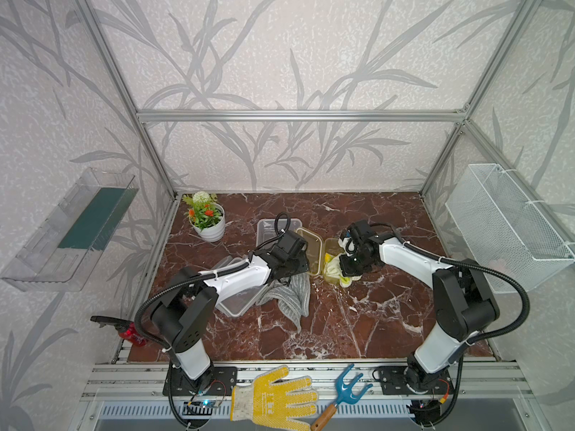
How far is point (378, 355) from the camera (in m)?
0.801
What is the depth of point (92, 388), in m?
0.747
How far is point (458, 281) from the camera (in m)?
0.527
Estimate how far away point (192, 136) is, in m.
1.042
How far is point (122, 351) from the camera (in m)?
0.827
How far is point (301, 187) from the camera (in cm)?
125.9
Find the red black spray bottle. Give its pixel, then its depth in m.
(125, 328), 0.728 m
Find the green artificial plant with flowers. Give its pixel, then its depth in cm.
(203, 210), 94.5 cm
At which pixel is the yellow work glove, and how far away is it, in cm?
(270, 406), 70.9 cm
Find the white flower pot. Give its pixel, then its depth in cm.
(215, 232), 101.4 cm
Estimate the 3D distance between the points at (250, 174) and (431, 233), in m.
0.815
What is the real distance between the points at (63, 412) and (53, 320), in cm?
24.4
